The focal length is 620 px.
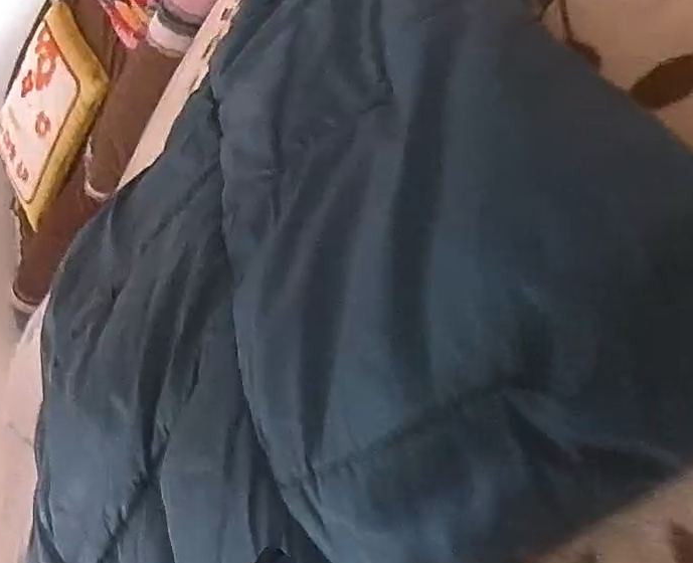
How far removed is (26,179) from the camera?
1147 millimetres

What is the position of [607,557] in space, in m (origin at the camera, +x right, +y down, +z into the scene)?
(0.058, 0.062, 0.121)

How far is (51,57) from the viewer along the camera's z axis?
108.3 centimetres

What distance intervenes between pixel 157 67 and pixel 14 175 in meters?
0.510

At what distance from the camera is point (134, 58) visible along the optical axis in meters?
0.900

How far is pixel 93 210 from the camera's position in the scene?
1.044 metres

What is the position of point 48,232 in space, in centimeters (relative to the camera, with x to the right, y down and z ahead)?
(-58.4, -11.6, 111.2)

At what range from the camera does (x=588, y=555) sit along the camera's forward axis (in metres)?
0.126

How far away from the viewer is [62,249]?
109.3 centimetres

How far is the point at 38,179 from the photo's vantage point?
3.693ft

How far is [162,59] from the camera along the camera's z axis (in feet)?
2.857

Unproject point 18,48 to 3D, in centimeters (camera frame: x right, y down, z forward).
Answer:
(-87.0, -62.5, 136.9)

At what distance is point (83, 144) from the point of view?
1118mm
